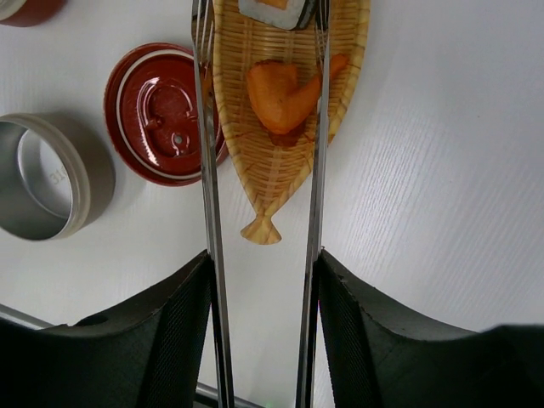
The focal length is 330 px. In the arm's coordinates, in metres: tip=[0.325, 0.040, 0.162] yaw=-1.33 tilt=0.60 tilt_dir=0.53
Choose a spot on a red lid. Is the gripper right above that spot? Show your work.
Red lid: at (150, 101)
Where the gripper would land: (292, 193)
Gap right in the picture: about -0.130 m
Gap up in the picture: about 0.065 m
Picture right, in the arm's axes = (cos(yaw), sin(yaw)) = (cos(-1.33), sin(-1.33)) = (0.238, -0.971)
Picture up, in the arm's axes = (-sin(yaw), cos(yaw)) = (0.971, 0.238)
Move = gap right * picture right + gap up * picture up = -0.130 * (0.238, -0.971) + 0.065 * (0.971, 0.238) = (0.032, 0.142) m
New position = tip + move = (0.325, 0.040) + (0.032, 0.142) = (0.357, 0.182) m
Length of the move = sqrt(0.032^2 + 0.142^2) = 0.146 m
Lined up (within 0.02 m)? 0.146 >= 0.02, so no
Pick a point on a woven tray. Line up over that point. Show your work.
Woven tray: at (273, 172)
Where the gripper would land: (292, 193)
Gap right in the picture: about -0.018 m
Gap up in the picture: about 0.012 m
Picture right, in the arm's axes = (cos(yaw), sin(yaw)) = (cos(-1.33), sin(-1.33)) = (0.238, -0.971)
Picture up, in the arm's axes = (-sin(yaw), cos(yaw)) = (0.971, 0.238)
Move = gap right * picture right + gap up * picture up = -0.018 * (0.238, -0.971) + 0.012 * (0.971, 0.238) = (0.007, 0.020) m
New position = tip + move = (0.325, 0.040) + (0.007, 0.020) = (0.332, 0.060) m
Length of the move = sqrt(0.007^2 + 0.020^2) = 0.021 m
Lined up already (within 0.02 m)? 0.021 >= 0.02, so no
